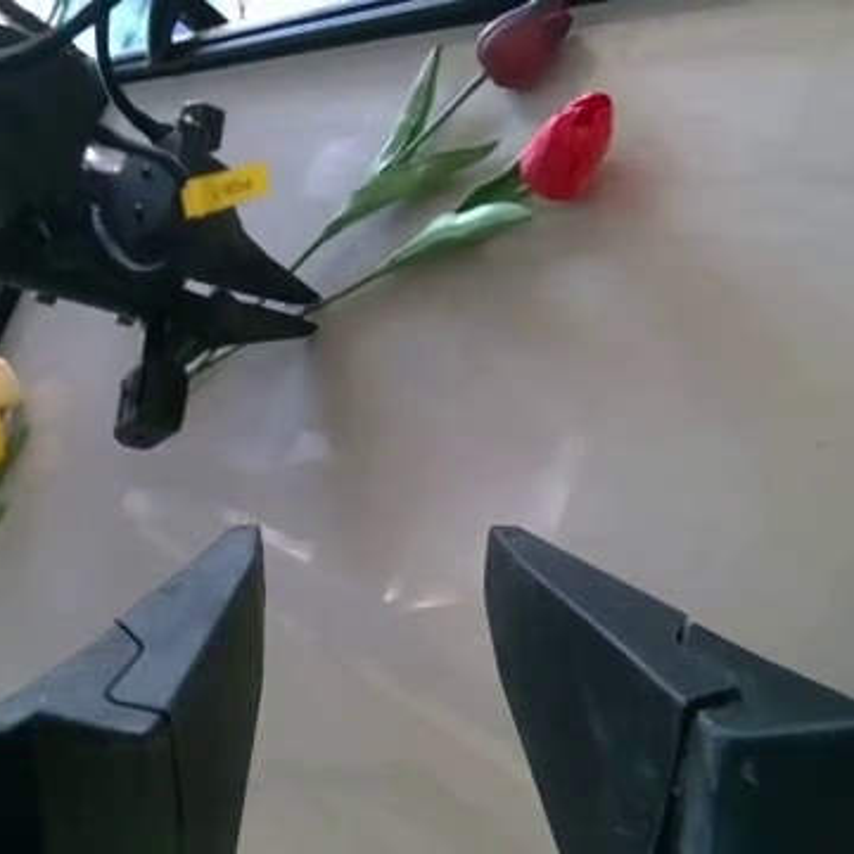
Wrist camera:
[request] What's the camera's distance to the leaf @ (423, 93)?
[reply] About 42.7 centimetres
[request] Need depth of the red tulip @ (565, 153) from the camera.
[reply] About 31.9 centimetres
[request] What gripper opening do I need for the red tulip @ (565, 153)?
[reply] About 2.9 centimetres
